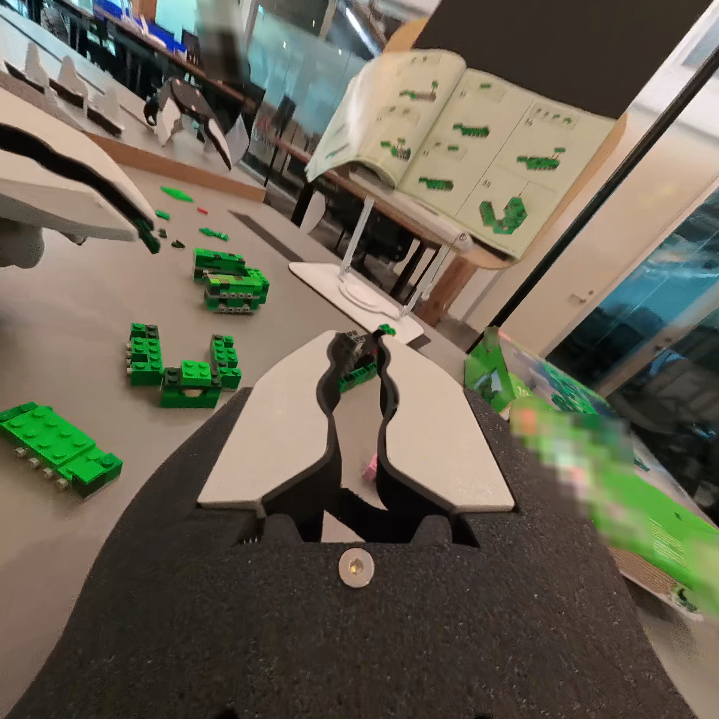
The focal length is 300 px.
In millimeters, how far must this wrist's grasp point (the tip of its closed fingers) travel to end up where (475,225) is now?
330

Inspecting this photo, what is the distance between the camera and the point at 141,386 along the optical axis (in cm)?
19.4

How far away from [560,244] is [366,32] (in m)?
4.283

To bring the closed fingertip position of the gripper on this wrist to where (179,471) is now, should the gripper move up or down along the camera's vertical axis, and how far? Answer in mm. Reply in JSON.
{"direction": "down", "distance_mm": 35}

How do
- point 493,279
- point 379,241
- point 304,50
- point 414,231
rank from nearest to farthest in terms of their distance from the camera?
1. point 414,231
2. point 379,241
3. point 493,279
4. point 304,50

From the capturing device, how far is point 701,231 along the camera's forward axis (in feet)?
9.037

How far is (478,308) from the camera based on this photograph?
368.3cm

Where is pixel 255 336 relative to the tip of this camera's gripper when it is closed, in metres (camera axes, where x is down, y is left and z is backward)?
(-0.013, 0.102, -0.154)

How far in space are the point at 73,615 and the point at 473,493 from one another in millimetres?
72

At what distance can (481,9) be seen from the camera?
388mm

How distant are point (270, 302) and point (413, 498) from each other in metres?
0.336

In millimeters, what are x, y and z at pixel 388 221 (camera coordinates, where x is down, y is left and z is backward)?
(-795, -167, -1733)

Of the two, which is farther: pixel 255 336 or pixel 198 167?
pixel 198 167

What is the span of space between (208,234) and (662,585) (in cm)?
59.9

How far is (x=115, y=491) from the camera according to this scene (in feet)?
0.474

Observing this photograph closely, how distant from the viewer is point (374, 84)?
420 millimetres

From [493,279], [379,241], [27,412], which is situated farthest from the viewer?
[493,279]

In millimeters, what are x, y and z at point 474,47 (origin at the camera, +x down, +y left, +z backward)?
(-405, -149, -391)

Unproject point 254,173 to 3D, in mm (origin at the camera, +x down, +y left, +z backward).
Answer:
(-2907, 1639, -4706)

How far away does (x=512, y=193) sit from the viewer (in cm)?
37.7

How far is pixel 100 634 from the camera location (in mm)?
45

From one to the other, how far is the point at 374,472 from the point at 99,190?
0.735ft

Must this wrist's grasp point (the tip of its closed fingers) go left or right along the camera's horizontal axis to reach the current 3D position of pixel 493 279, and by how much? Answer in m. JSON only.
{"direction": "right", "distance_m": 1.532}

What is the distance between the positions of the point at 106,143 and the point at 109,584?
627 millimetres

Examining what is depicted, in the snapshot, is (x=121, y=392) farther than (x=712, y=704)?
No

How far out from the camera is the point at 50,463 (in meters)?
0.131

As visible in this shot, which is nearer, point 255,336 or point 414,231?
point 255,336
